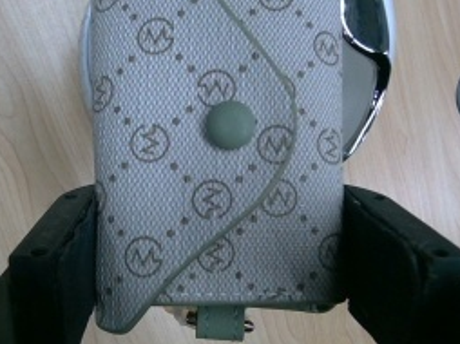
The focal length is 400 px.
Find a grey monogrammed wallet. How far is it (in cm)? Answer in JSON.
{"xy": [214, 140], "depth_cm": 8.3}
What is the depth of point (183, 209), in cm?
8.4
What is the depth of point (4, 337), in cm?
5.5
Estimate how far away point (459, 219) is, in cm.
36.6
